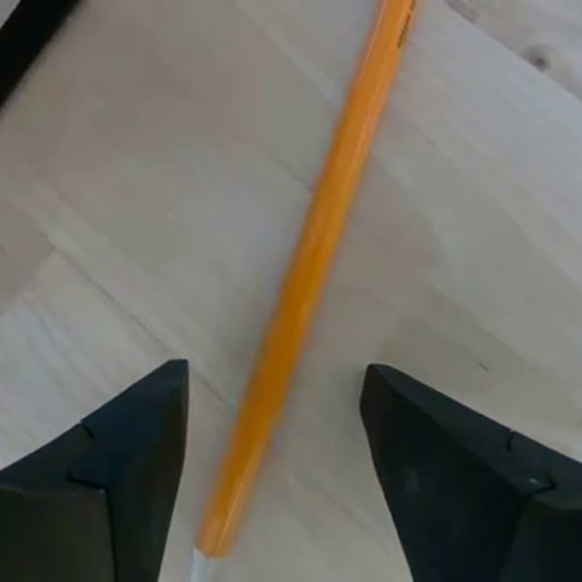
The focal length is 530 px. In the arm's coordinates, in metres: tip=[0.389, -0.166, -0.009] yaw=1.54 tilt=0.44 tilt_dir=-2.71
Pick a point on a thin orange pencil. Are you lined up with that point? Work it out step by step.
Thin orange pencil: at (317, 259)
Spot straight below the gripper: (282, 388)
Offset right in the image ~ 0.007 m
Offset up in the image ~ 0.026 m
Image right, in the arm's axes = (cos(yaw), sin(yaw)) = (cos(1.54), sin(1.54)) = (0.031, 1.000)
Image up, in the arm's axes = (-sin(yaw), cos(yaw)) = (-1.000, 0.031)
Move = offset right * image right + offset up * image up = 0.007 * (0.031, 1.000) + 0.026 * (-1.000, 0.031) = (-0.026, 0.008) m
Target = tip + move = (0.389, -0.166) + (-0.026, 0.008) = (0.363, -0.158) m
Length of the move = sqrt((-0.026)**2 + 0.008**2) = 0.027 m
Lined up (within 0.02 m)? 0.027 >= 0.02, so no
